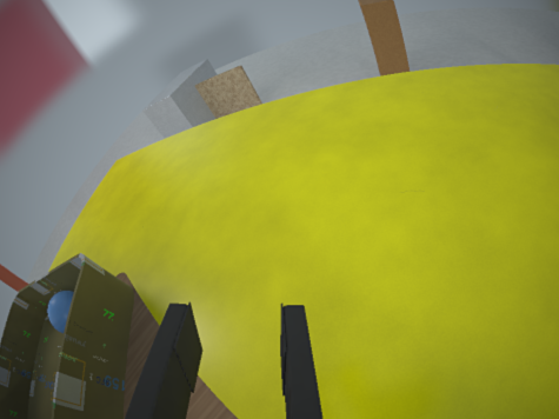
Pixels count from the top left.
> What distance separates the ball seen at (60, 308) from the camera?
15.8 centimetres
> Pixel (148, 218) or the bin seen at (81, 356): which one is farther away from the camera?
Pixel (148, 218)
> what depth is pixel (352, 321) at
11.5 centimetres
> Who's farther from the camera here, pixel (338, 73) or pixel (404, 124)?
Pixel (338, 73)
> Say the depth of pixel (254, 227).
18.0 centimetres
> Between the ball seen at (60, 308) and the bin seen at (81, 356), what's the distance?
7.1 centimetres
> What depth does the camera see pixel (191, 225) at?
21.1 centimetres
